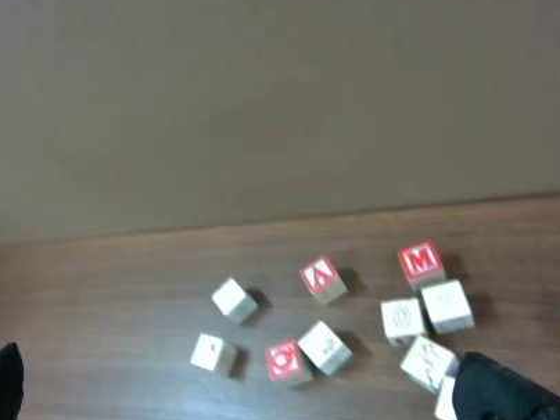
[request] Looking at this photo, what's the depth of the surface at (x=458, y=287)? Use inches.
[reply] It's about 14.8 in away.
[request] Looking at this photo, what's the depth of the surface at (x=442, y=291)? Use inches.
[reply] It's about 15.0 in away.
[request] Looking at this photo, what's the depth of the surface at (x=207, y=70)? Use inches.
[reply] It's about 14.0 in away.
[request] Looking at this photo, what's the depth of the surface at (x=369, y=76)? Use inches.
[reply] It's about 13.4 in away.
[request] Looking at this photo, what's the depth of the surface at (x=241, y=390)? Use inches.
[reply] It's about 17.2 in away.
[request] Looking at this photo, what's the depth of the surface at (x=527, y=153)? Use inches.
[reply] It's about 15.2 in away.
